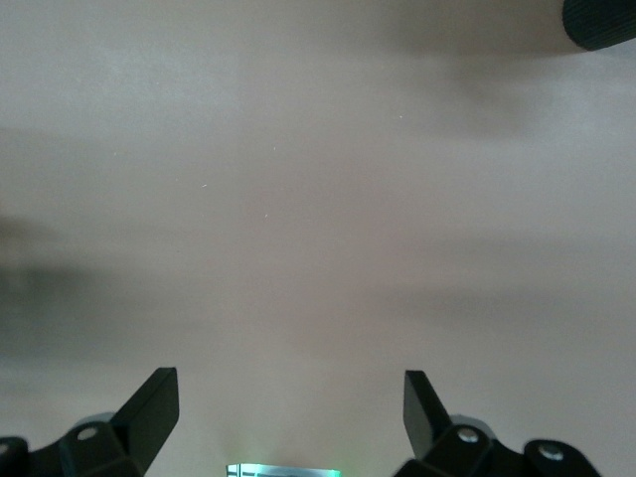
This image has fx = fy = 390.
how far between the spot at pixel 367,226 and the spot at pixel 493,229
In centimetres, please. -> My estimate is 17.8 cm.
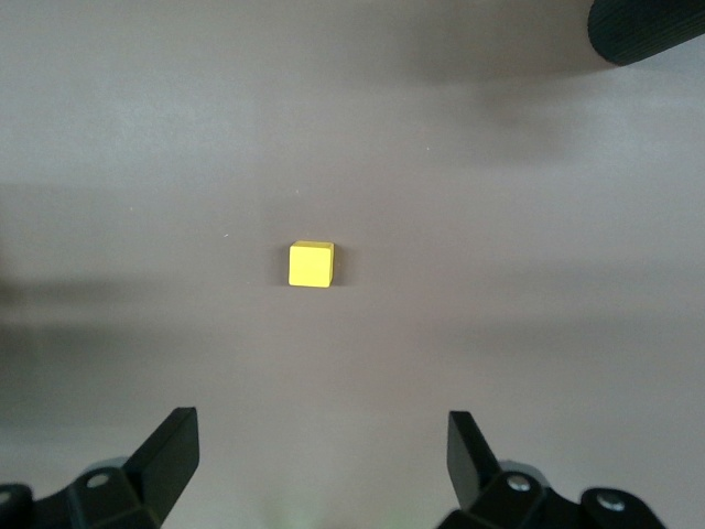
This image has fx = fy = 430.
how far between the spot at pixel 495,374 and the spot at pixel 74,441
In centimetres, please. -> My estimate is 63.2 cm.
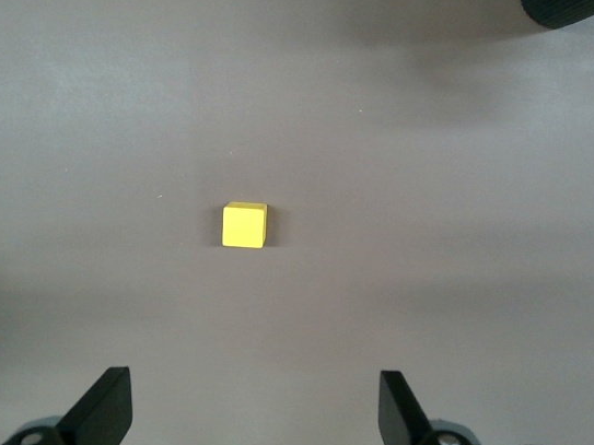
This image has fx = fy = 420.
how far between the spot at pixel 566,390 and the spot at pixel 446,154
In centimetres, please. -> My estimate is 38.7 cm.
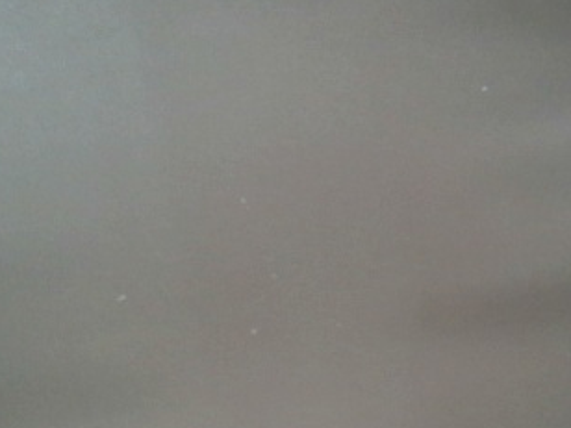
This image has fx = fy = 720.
how far between the spot at pixel 479,239 and the spot at pixel 260,271
In centimetres, please. -> My estimate is 15.2 cm.
